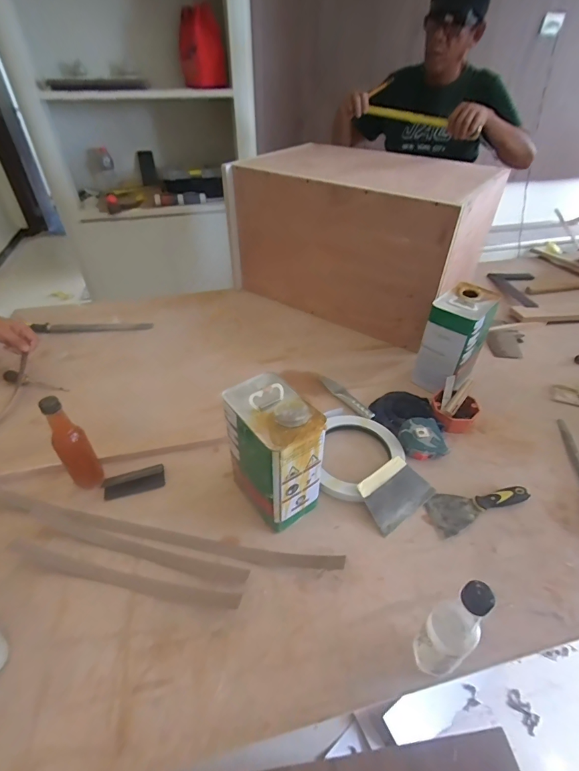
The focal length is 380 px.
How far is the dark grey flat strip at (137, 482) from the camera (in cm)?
73.3
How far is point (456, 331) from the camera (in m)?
0.86
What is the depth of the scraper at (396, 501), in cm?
73.3
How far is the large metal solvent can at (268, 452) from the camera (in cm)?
66.2
